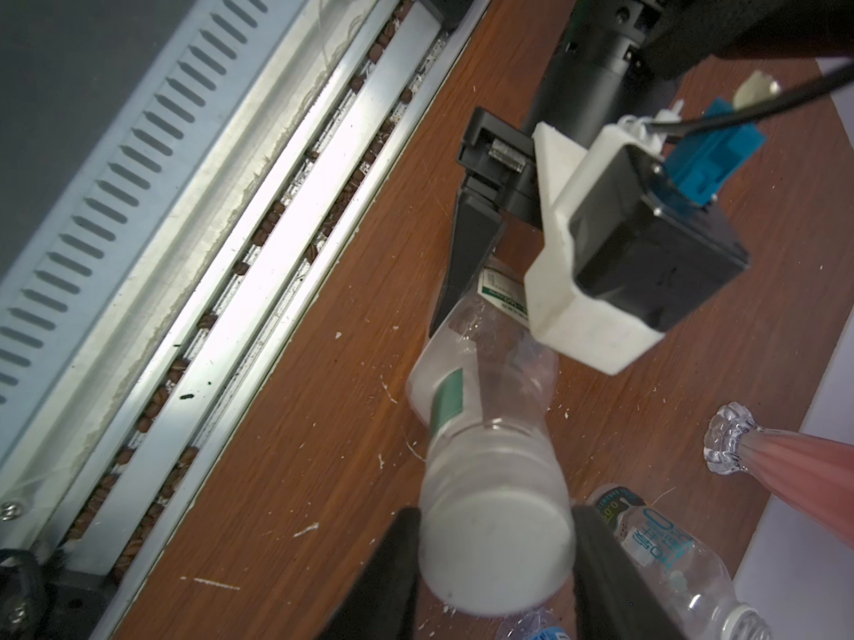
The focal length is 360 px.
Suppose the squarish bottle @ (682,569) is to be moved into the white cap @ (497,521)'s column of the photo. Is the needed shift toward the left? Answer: Yes
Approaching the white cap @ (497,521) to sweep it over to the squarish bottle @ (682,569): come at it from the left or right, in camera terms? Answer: Left
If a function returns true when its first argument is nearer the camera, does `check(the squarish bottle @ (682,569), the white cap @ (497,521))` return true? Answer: No
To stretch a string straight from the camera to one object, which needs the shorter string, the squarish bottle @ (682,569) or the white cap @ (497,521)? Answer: The white cap
